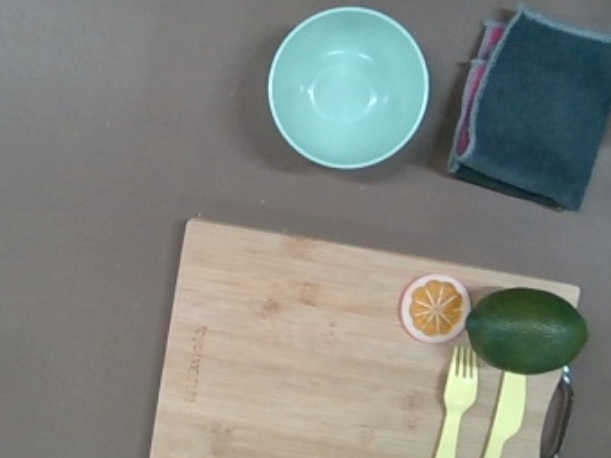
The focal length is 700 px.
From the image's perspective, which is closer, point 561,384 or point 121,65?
point 121,65

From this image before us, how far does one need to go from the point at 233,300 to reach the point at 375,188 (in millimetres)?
150

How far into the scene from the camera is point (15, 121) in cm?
57.0

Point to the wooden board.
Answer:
(303, 370)

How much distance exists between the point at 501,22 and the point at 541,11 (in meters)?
0.03

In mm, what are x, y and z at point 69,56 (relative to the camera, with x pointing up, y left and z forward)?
(144, 198, 566)

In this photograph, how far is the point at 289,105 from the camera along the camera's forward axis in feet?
1.82

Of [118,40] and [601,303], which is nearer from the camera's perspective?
[118,40]

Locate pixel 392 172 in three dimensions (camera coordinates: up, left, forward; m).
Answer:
(0.047, -0.070, 0.589)

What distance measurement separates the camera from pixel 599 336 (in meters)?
0.61

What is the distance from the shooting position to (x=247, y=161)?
582 millimetres

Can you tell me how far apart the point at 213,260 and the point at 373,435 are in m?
0.20

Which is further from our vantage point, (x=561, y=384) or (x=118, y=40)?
(x=561, y=384)

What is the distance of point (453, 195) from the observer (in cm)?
59.3

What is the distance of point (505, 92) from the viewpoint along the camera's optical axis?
566 mm

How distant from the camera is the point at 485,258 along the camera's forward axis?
599 millimetres

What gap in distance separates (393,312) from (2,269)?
1.103 feet

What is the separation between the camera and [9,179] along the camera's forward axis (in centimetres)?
57.5
